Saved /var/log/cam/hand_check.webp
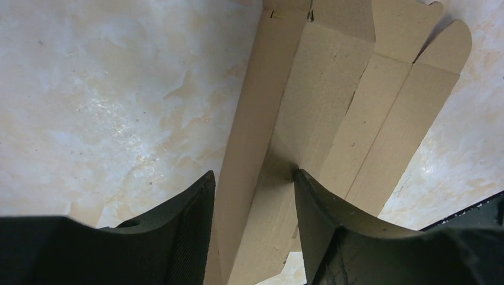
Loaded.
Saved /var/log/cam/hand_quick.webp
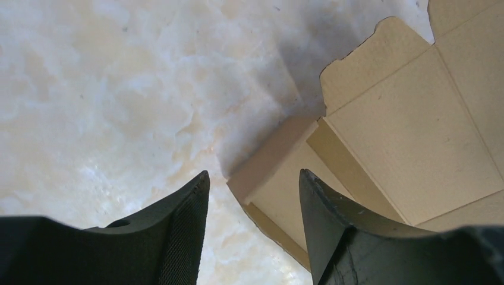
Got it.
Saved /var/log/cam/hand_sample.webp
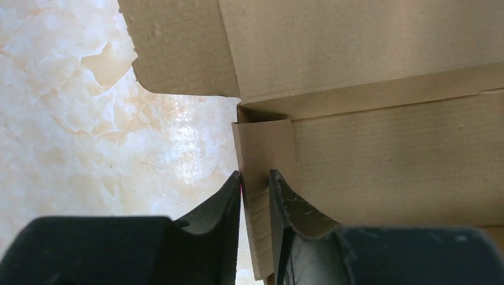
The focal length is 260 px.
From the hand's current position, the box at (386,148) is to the right.
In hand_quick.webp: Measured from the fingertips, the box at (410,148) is 6 inches away.
